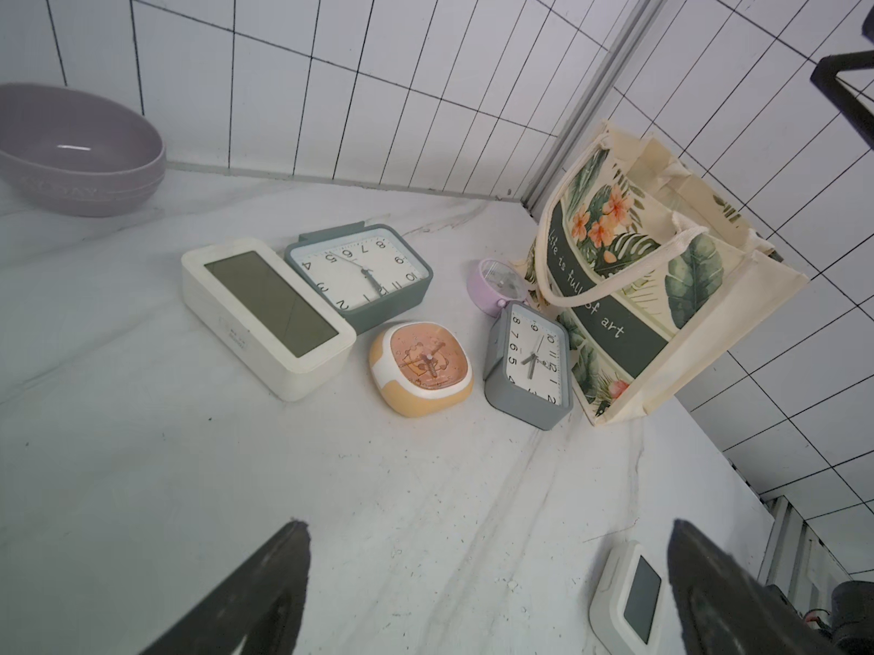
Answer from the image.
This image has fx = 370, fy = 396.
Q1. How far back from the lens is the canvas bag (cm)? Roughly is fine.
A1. The depth is 40 centimeters.

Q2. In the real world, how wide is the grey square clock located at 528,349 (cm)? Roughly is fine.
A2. Somewhere near 11 centimeters.

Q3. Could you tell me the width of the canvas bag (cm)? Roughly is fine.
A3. My estimate is 28 centimeters.

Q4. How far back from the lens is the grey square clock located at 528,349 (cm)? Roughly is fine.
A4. I'd estimate 46 centimeters.

